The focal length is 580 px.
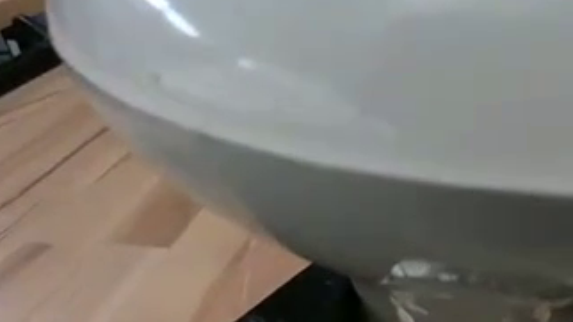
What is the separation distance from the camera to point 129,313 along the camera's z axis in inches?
10.91

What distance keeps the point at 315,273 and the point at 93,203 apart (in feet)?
0.994

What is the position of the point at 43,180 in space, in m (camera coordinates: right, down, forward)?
(-0.153, 0.013, 0.405)

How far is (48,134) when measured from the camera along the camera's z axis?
46.7 cm

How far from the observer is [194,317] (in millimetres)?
266

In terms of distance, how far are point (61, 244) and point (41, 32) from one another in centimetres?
35.3

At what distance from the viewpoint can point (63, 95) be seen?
536mm

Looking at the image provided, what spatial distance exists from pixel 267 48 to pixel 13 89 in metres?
0.563

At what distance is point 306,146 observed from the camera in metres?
0.053

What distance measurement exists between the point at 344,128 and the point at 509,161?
1.5 cm

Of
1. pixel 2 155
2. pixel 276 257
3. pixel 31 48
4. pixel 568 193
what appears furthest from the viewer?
pixel 31 48

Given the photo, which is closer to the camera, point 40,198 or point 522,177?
point 522,177

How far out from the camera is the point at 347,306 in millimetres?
85

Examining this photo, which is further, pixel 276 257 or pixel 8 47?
pixel 8 47

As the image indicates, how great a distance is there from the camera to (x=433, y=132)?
0.050 meters

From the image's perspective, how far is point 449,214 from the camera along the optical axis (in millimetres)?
50

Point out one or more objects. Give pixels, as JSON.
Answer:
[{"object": "frosted dome", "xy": [495, 57]}]

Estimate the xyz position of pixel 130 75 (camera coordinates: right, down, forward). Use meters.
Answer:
(-0.015, -0.009, 0.062)
